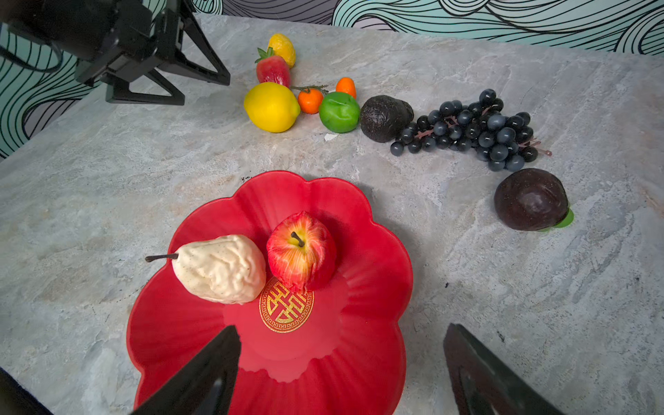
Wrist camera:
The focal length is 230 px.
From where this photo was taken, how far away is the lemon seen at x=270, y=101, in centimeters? 34 centimeters
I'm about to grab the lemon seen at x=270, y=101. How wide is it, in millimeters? 73 millimeters
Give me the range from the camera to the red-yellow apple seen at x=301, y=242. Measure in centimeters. 21 centimeters
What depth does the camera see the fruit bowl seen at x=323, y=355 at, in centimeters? 22 centimeters
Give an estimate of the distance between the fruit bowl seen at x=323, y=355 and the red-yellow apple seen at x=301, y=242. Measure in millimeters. 105 millimeters
